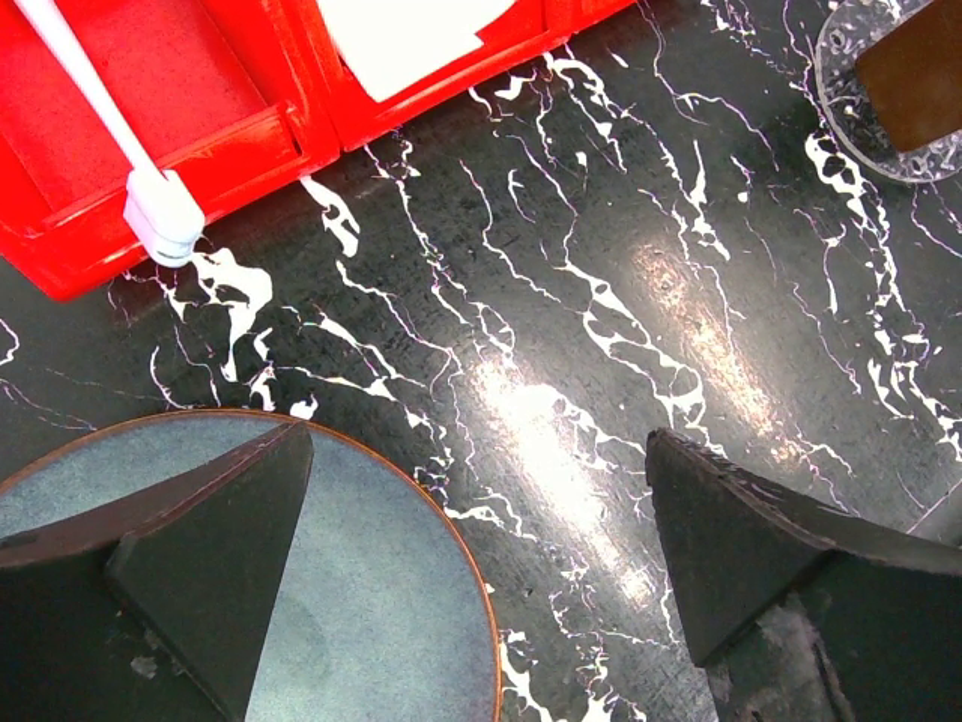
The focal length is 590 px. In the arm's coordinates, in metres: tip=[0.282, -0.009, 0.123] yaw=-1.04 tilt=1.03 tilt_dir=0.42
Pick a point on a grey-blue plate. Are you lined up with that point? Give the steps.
Grey-blue plate: pixel (382, 623)
Spot straight below the gripper: (428, 447)
Gap right in the image ≈ -0.017 m
Gap up in the image ≈ -0.071 m
Image right, in the arm's axes = (cos(yaw), sin(yaw)) = (cos(-1.04), sin(-1.04)) = (0.506, -0.862)
Image up, in the arm's axes = (-sin(yaw), cos(yaw)) = (0.862, 0.506)
Move = gap right × image right + gap up × image up = -0.017 × (0.506, -0.862) + (-0.071) × (0.862, 0.506) = (-0.070, -0.021) m
Goal = tip + move = (0.282, -0.009) + (-0.070, -0.021) = (0.212, -0.030) m
Length of the move = √((-0.070)² + (-0.021)²) = 0.073 m
Lined up (within 0.02 m)? 0.073 ≥ 0.02, so no
